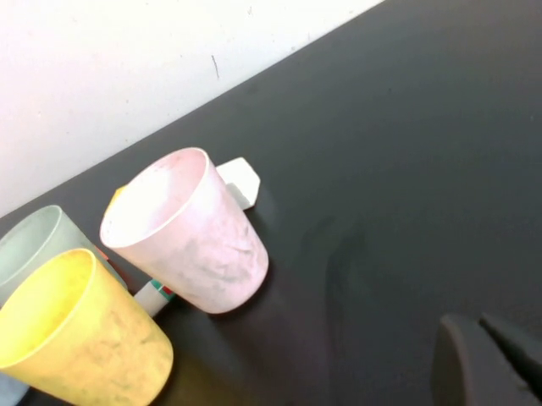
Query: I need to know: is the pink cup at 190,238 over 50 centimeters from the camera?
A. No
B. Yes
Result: A
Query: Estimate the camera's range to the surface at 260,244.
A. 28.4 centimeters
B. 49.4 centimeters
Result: A
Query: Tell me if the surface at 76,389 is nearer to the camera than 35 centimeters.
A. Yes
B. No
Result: A
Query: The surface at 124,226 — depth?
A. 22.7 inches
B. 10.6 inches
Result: B
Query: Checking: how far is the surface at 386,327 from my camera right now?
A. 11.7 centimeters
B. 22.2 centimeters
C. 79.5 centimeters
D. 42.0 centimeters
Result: B
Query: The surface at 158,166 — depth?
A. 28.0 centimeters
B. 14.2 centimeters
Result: A
